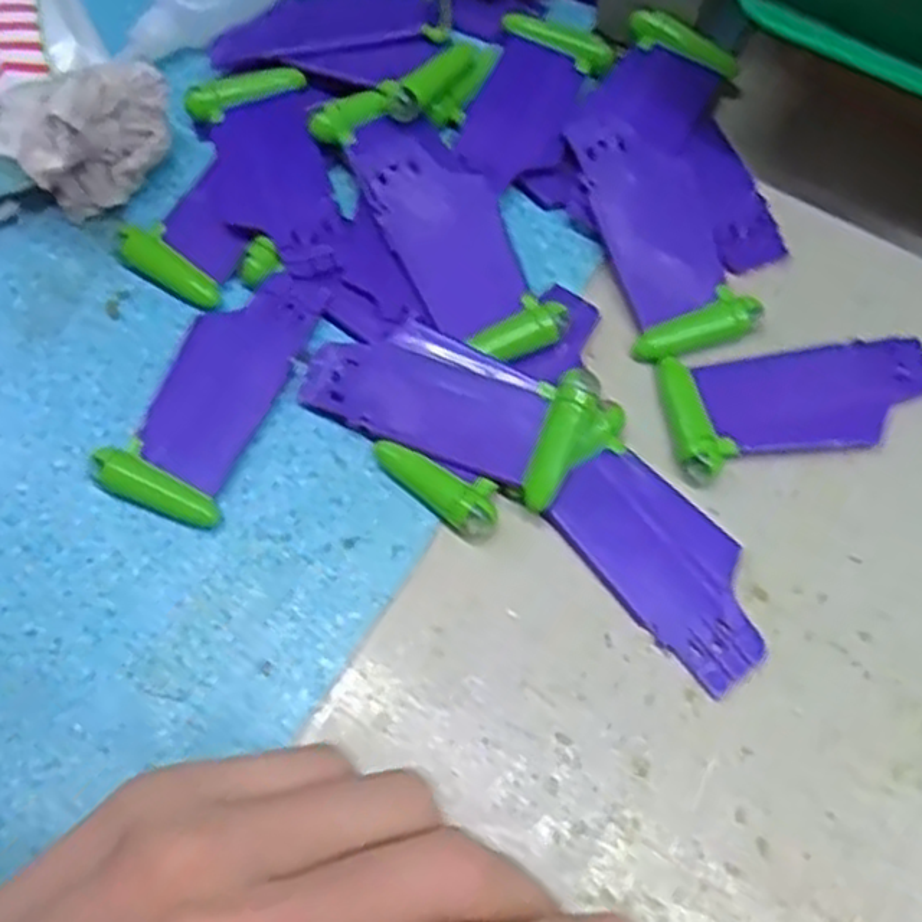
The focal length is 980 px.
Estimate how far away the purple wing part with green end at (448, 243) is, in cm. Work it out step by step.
Edges: (384, 120), (493, 325)
Real span ≈ 7.8 cm
Span in pixels = √((493 − 384)² + (325 − 120)²) = 232 px
Distance = focal length × real span / span in pixels = 980 × 7.8 / 232 = 32.9 cm
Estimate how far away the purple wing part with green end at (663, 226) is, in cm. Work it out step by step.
Edges: (614, 120), (686, 355)
Real span ≈ 8.4 cm
Span in pixels = √((686 − 614)² + (355 − 120)²) = 246 px
Distance = focal length × real span / span in pixels = 980 × 8.4 / 246 = 33.5 cm
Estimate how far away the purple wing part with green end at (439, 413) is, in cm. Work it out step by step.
Edges: (319, 350), (539, 437)
Real span ≈ 7.5 cm
Span in pixels = √((539 − 319)² + (437 − 350)²) = 237 px
Distance = focal length × real span / span in pixels = 980 × 7.5 / 237 = 31.0 cm
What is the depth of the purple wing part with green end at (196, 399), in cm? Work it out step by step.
Edges: (285, 271), (165, 515)
Real span ≈ 8.8 cm
Span in pixels = √((285 − 165)² + (515 − 271)²) = 272 px
Distance = focal length × real span / span in pixels = 980 × 8.8 / 272 = 31.7 cm
